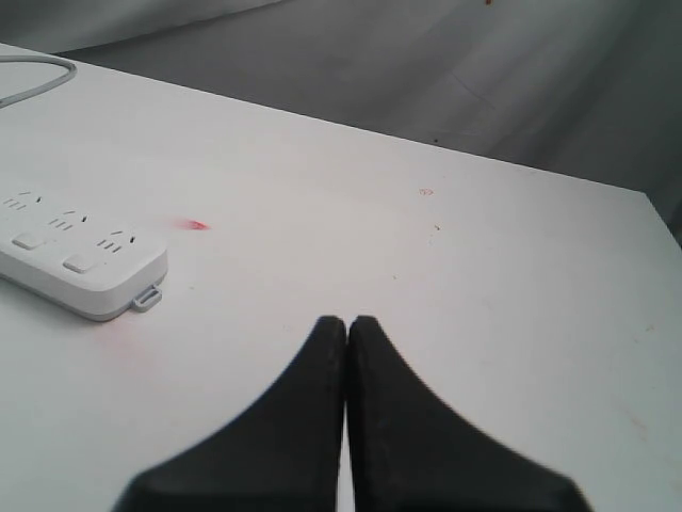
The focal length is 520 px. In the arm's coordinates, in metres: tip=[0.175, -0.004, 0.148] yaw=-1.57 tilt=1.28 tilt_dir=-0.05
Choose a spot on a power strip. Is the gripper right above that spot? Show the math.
Power strip: at (98, 267)
Spot straight below the gripper: below the picture
Gap right in the picture ~ -0.132 m
Gap up in the picture ~ 0.182 m
Picture right, in the arm's axes = (cos(yaw), sin(yaw)) = (cos(-1.57), sin(-1.57)) = (0.001, -1.000)
Picture up, in the arm's axes = (-sin(yaw), cos(yaw)) = (1.000, 0.001)
Move = gap right * picture right + gap up * picture up = -0.132 * (0.001, -1.000) + 0.182 * (1.000, 0.001) = (0.182, 0.132) m
Target = tip + move = (0.175, -0.004) + (0.182, 0.132) = (0.357, 0.128) m
Length of the move = sqrt(0.182**2 + 0.132**2) = 0.225 m
Lined up (within 0.02 m)? 0.225 >= 0.02, so no
